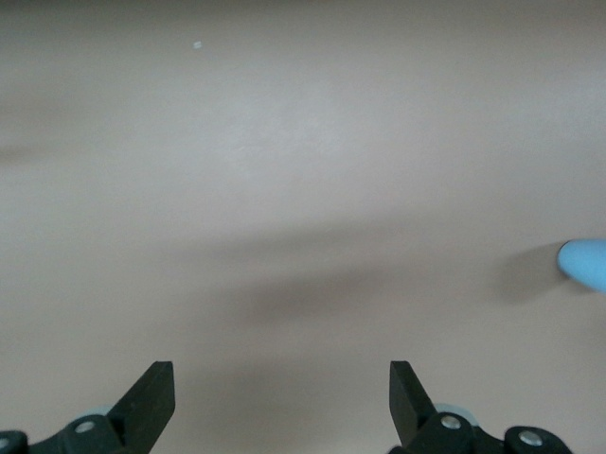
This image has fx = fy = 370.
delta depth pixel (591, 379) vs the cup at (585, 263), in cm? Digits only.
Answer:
9.5
